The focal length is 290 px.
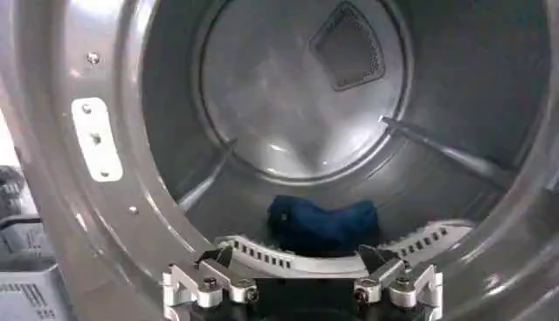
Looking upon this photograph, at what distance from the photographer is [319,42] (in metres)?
0.264

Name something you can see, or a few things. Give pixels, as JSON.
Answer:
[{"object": "clothes", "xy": [323, 224]}, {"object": "lint grille", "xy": [288, 256]}]

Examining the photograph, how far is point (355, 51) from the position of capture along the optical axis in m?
0.261
